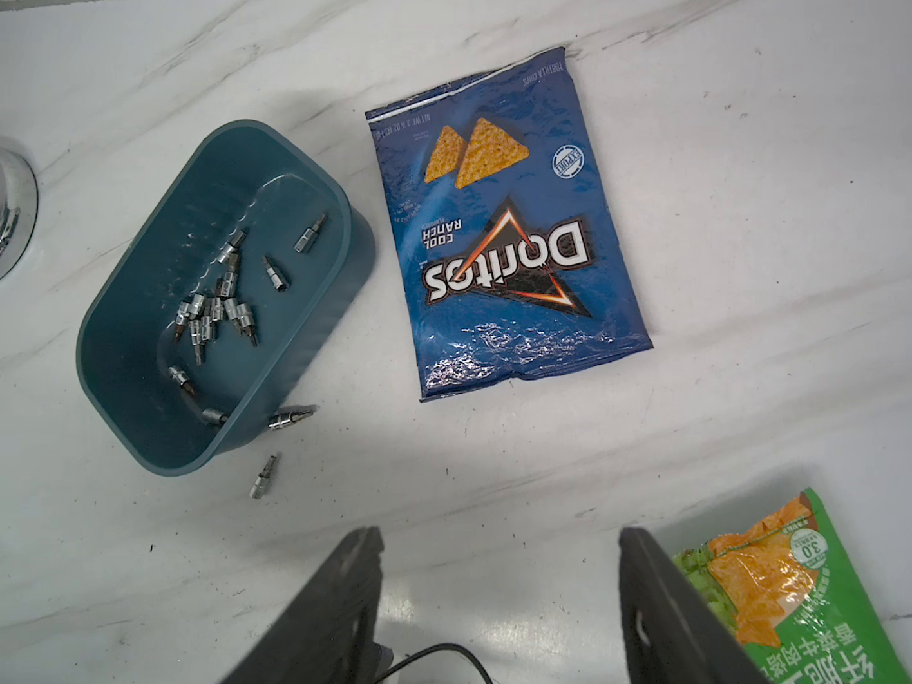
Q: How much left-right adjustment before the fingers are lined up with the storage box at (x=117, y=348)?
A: Roughly 0.329 metres left.
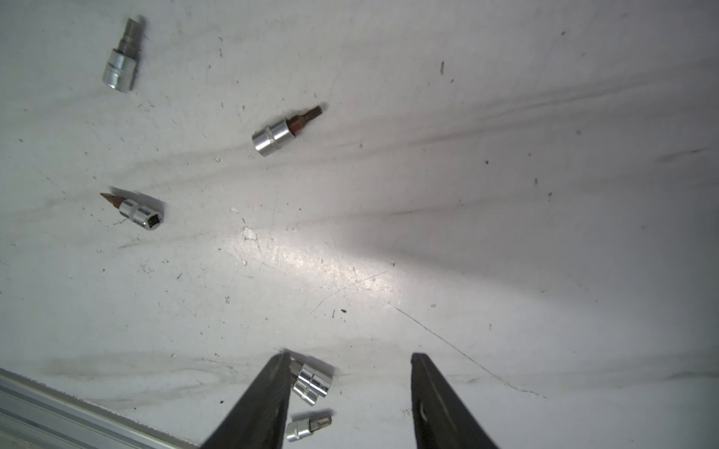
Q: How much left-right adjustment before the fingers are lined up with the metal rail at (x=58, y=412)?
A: Roughly 0.253 metres left.
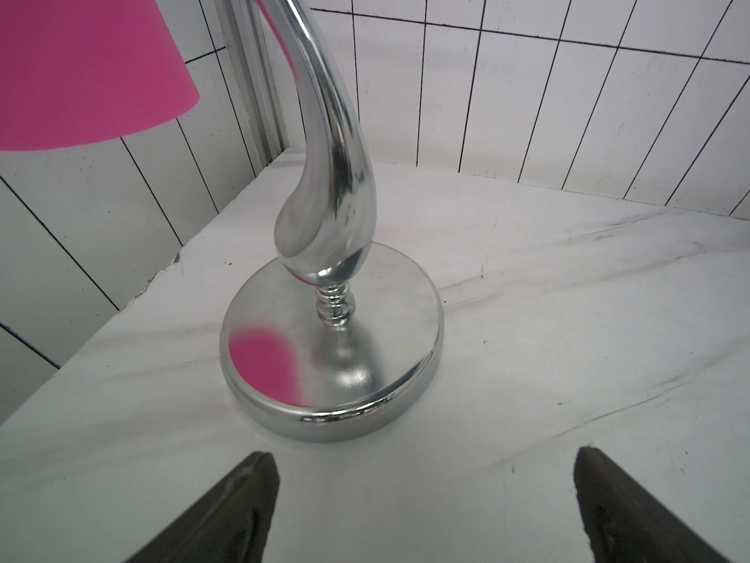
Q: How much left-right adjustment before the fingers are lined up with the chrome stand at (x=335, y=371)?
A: Roughly 0.043 metres left.
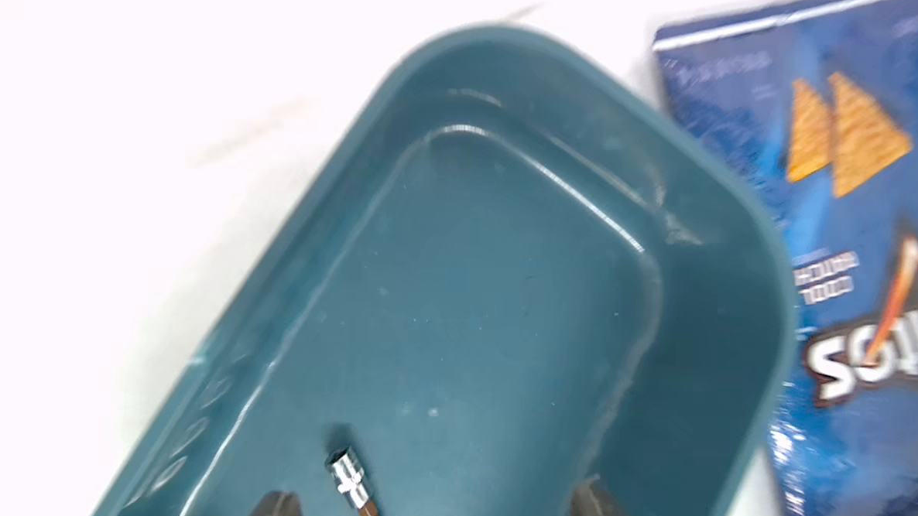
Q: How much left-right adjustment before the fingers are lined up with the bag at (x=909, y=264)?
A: Roughly 0.228 metres right.
